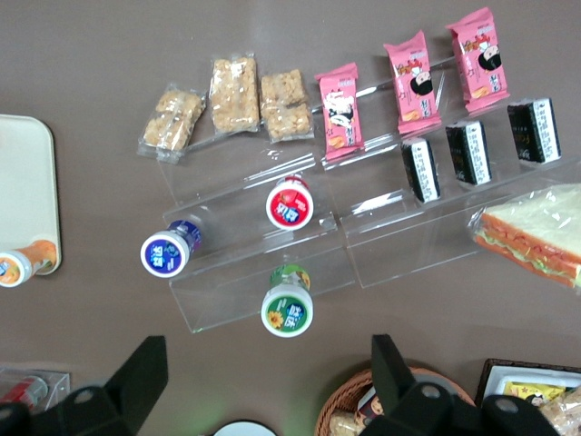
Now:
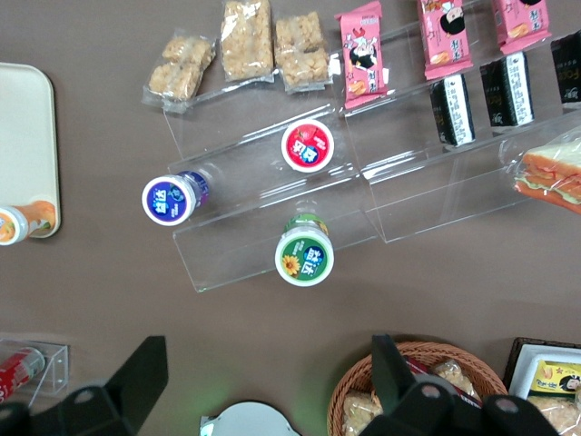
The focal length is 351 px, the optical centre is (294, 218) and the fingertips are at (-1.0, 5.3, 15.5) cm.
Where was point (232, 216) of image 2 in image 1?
[223, 265]
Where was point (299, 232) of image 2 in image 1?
[281, 291]
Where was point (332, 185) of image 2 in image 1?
[313, 238]
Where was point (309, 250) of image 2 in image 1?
[291, 307]
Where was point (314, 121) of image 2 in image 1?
[296, 180]
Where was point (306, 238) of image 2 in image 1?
[288, 296]
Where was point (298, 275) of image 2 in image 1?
[281, 328]
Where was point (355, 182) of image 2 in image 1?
[334, 235]
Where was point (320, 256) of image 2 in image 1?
[300, 311]
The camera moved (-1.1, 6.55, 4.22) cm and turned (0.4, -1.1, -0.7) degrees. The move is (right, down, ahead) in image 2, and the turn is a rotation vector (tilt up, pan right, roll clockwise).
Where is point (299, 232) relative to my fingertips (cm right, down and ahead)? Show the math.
Match in image 1: (281, 291)
Lens distortion: small
With the camera's turn undone = (281, 291) rotated by (-0.4, 1.1, 0.7) degrees = (287, 293)
Disparity in y = 293 - 232 = 61 px
Pixels from centre = 293 - 218 = 75 px
Depth = (focal length * move down - pixels from centre * move ahead) / disparity = (351 * 6.55 - 75 * 4.22) / 61 = (2299.05 - 316.5) / 61 = 1982.55 / 61 = 32.5 cm
Right of the camera = (x - centre x) * depth / focal length = (299 - 294) * 32.5 / 351 = 0.5 cm
Down from the camera = (y - centre y) * depth / focal length = (232 - 218) * 32.5 / 351 = 1.3 cm
Offset = (right, down, depth) - fingertips = (0.5, 1.3, 32.5) - (-1.0, 5.3, 15.5) = (1.5, -4.0, 17.0) cm
Between the fingers? no
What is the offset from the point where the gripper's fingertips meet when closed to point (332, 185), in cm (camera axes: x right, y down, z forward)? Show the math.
Match in image 1: (313, 238)
Lens distortion: small
With the camera's turn undone = (313, 238) rotated by (-0.4, 1.1, 0.7) degrees = (320, 241)
Disparity in y = 241 - 185 = 56 px
Pixels from centre = 241 - 218 = 23 px
Depth = (focal length * move down - pixels from centre * move ahead) / disparity = (351 * 6.55 - 23 * 4.22) / 56 = (2299.05 - 97.06) / 56 = 2201.99 / 56 = 39.3 cm
Right of the camera = (x - centre x) * depth / focal length = (332 - 294) * 39.3 / 351 = 4.3 cm
Down from the camera = (y - centre y) * depth / focal length = (185 - 218) * 39.3 / 351 = -3.7 cm
Offset = (right, down, depth) - fingertips = (4.3, -3.7, 39.3) - (-1.0, 5.3, 15.5) = (5.3, -9.0, 23.8) cm
Between the fingers? no
